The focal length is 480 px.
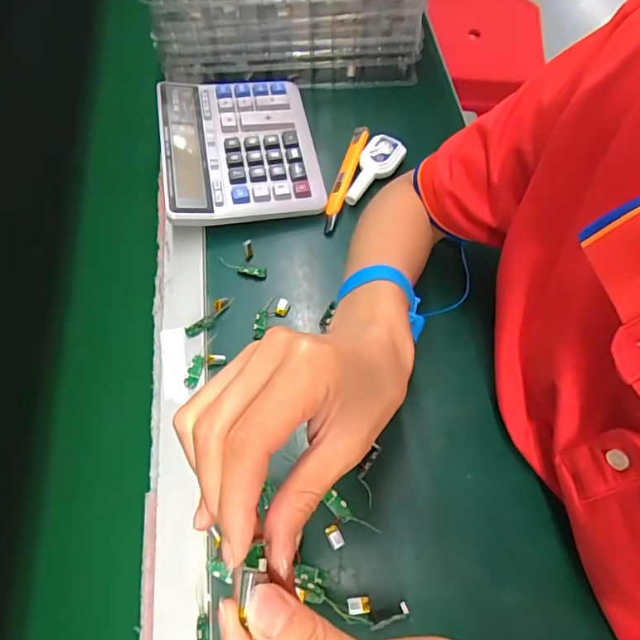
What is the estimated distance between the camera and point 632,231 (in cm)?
22.6

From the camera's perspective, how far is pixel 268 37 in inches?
20.54

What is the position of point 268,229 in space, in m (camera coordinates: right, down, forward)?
(-0.052, -0.092, 0.486)

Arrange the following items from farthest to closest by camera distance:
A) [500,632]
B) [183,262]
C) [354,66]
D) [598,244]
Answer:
[354,66] → [183,262] → [500,632] → [598,244]

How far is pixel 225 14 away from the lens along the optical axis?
1.655ft

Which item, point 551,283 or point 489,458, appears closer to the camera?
point 551,283

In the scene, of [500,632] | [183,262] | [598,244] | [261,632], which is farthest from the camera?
[183,262]

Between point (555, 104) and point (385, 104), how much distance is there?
0.352 meters

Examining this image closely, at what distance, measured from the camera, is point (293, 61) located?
544mm

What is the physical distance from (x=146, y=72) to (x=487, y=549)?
0.642 m

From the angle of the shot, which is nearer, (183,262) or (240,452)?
(240,452)

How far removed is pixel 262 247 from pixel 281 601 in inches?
13.71

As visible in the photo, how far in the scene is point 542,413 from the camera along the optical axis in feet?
1.134

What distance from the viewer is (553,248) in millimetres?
297

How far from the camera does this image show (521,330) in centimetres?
35.0

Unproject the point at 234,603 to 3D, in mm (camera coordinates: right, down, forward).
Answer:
(-31, 103, 178)

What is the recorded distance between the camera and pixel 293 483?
200 mm

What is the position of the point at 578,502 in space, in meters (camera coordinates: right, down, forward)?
(0.165, 0.116, 0.310)

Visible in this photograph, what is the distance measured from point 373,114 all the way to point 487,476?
0.446 meters

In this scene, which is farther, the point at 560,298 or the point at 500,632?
the point at 500,632

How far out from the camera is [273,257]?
472 millimetres

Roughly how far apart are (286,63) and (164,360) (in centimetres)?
36.2

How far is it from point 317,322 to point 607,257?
0.254 metres
